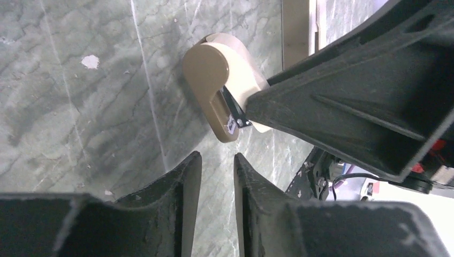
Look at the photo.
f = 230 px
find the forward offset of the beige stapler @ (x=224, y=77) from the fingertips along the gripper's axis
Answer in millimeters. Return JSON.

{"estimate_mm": 17}

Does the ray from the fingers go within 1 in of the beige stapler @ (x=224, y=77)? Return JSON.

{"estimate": false}

